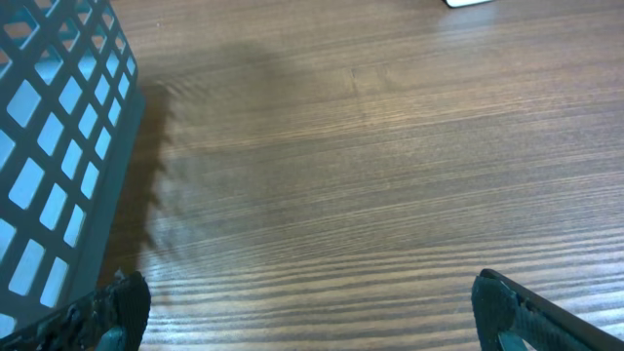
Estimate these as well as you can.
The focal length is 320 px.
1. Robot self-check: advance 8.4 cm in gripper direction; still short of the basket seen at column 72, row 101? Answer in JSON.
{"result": true}
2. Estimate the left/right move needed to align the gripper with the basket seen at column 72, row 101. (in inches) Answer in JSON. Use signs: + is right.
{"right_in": -6.3}
